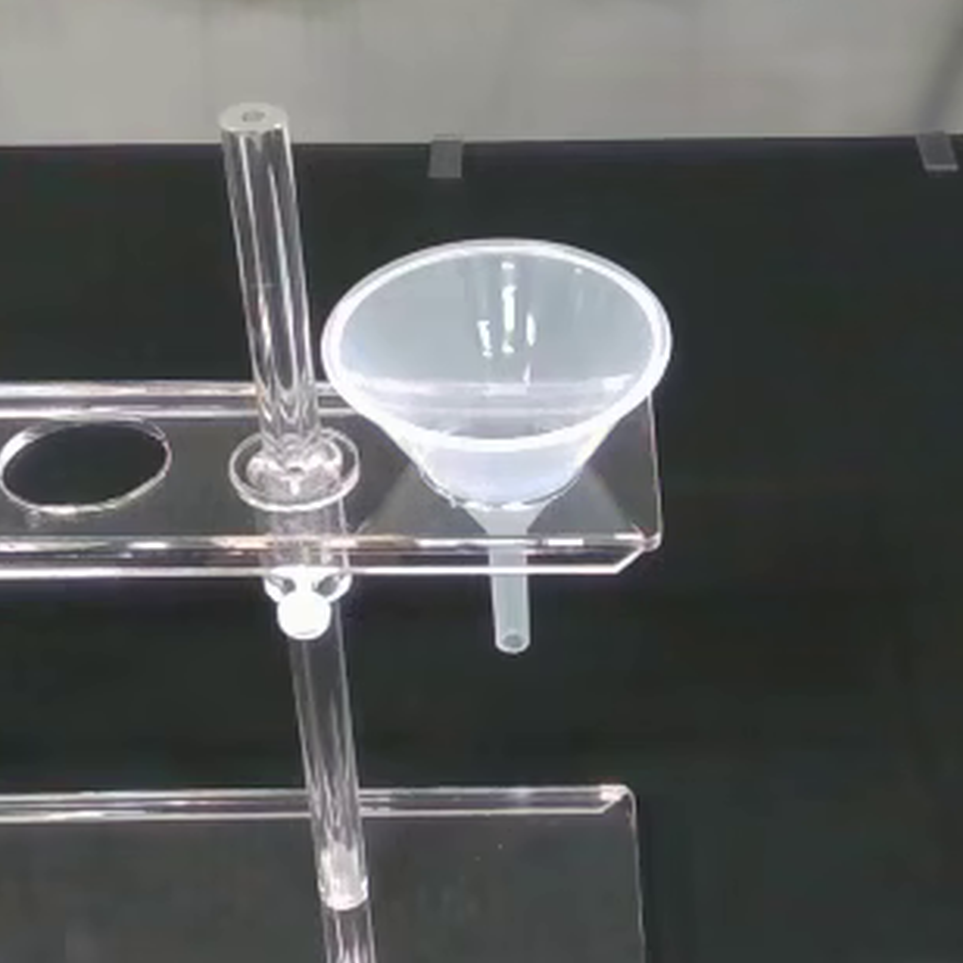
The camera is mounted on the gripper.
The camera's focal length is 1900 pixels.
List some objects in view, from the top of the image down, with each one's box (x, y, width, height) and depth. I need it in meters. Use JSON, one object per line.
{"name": "clear glass tube", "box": [221, 103, 100, 361], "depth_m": 0.461}
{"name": "clear plastic funnel", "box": [321, 240, 349, 268], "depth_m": 0.521}
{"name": "clear glass tube", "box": [290, 605, 78, 305], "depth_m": 0.558}

